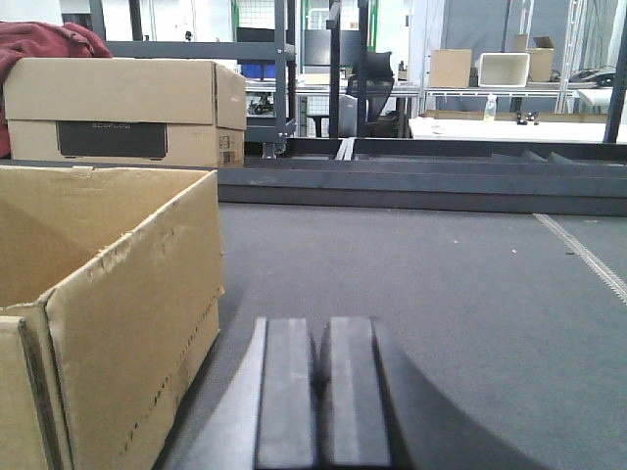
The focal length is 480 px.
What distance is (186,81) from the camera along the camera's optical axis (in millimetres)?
1012

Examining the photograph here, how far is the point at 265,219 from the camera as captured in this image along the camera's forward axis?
3.082 ft

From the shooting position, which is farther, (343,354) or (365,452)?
(343,354)

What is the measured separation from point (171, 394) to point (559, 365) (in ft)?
1.295

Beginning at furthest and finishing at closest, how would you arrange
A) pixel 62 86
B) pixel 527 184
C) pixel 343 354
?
pixel 62 86 > pixel 527 184 > pixel 343 354

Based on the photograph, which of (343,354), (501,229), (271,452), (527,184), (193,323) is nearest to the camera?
(271,452)

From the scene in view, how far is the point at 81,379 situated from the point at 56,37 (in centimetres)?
104.8

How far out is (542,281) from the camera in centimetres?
70.0

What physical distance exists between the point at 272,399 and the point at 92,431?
25.8 centimetres

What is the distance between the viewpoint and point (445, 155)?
69.96 inches

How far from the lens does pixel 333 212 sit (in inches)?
38.46

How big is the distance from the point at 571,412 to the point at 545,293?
0.240m

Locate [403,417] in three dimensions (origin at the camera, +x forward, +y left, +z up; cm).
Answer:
(7.5, -1.4, -3.0)

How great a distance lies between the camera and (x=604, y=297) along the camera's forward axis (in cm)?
65.7

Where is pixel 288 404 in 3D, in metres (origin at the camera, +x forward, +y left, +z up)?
(0.079, 0.004, -0.030)

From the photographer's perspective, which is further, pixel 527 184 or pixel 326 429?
pixel 527 184

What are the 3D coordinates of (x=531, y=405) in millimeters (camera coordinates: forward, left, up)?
(462, -207, -177)

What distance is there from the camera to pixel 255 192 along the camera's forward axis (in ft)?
3.384

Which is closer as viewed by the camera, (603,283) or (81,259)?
(81,259)

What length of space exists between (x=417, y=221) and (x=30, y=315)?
0.767 meters

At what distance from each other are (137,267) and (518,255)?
63.9 centimetres

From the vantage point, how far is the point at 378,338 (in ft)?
0.324

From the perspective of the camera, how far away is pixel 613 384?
49.0 centimetres
